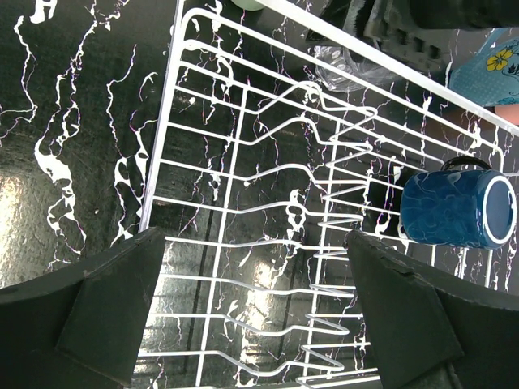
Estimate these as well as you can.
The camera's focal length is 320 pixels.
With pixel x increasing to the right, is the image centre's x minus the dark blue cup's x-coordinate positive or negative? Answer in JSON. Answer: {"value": "negative"}
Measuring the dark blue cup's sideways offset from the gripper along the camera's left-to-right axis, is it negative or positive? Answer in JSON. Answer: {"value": "positive"}
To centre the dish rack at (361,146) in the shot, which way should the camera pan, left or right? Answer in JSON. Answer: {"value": "right"}
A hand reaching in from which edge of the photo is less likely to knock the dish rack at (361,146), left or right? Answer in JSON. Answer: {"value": "left"}
